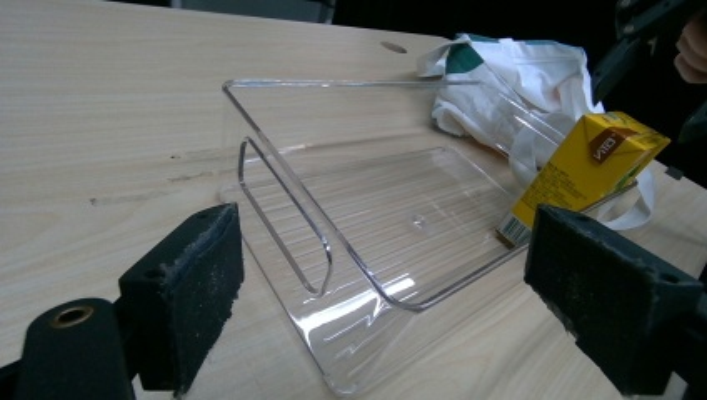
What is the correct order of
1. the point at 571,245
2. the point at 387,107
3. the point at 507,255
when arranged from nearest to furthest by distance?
the point at 571,245
the point at 507,255
the point at 387,107

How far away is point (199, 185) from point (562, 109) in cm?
44.6

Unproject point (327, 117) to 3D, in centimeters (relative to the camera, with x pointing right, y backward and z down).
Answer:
(-2.5, -36.7, -8.3)

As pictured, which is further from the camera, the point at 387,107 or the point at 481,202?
the point at 387,107

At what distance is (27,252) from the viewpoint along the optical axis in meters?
0.173

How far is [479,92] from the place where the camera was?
15.43 inches

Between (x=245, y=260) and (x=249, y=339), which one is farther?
(x=245, y=260)

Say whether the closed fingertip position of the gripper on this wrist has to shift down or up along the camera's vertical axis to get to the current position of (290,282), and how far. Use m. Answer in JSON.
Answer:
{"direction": "down", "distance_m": 0.041}

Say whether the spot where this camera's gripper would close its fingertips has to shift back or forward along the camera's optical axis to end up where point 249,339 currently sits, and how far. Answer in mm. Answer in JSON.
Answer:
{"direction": "forward", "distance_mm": 62}

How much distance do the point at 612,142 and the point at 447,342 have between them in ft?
0.506

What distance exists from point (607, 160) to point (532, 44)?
367mm

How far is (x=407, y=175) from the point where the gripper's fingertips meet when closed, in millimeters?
223

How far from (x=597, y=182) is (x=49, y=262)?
308 mm

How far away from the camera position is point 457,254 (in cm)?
26.9

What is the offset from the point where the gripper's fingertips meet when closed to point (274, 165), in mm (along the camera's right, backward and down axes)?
(-46, -53, -22)

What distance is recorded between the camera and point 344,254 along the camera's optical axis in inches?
5.22

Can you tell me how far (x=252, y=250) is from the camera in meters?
0.215

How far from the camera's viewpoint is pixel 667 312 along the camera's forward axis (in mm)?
63

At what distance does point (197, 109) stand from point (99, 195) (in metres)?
0.125

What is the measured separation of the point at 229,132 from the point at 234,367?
0.120 metres

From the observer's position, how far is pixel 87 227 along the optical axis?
7.60 inches

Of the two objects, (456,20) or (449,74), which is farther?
(456,20)

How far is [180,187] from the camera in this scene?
0.236m

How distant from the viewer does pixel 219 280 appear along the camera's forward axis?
0.262 ft

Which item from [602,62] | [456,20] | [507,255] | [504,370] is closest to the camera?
[507,255]

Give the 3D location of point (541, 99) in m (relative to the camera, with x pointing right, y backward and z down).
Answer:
(0.249, -0.471, -0.132)

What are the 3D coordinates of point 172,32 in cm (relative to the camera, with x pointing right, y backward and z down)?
(-20.5, -40.9, -19.1)
